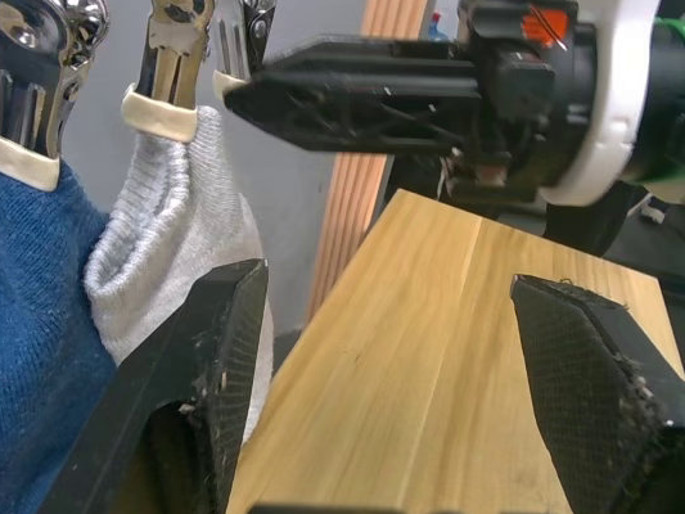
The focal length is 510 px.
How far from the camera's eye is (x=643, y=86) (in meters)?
0.121

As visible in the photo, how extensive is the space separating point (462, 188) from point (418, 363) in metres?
0.222

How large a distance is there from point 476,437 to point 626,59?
0.799 ft

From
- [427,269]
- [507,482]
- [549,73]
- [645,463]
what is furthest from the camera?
[427,269]

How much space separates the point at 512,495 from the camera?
0.914ft

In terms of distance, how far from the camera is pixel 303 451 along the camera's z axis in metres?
0.280

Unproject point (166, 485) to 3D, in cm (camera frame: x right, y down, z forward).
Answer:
(-2.2, 2.8, 6.3)

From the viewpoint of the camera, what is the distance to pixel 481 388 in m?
0.336

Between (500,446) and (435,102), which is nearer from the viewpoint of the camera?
(435,102)

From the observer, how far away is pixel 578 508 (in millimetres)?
73

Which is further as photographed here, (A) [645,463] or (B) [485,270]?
(B) [485,270]

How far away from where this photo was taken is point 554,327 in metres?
0.084

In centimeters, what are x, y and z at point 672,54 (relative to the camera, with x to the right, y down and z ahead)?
(8.6, -5.3, 12.7)

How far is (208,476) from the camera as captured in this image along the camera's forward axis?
0.215 ft

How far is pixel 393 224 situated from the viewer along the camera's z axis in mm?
493

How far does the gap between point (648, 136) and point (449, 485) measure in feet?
0.710

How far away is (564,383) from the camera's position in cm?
7.9

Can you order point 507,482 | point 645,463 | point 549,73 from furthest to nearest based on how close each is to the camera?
point 507,482, point 549,73, point 645,463

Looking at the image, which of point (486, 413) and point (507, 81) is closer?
point (507, 81)

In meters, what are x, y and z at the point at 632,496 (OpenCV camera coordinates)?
(0.037, 0.031, 0.063)

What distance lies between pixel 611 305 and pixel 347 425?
0.785ft

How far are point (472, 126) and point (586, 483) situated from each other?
0.090 metres

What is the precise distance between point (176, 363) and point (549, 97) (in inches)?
4.10
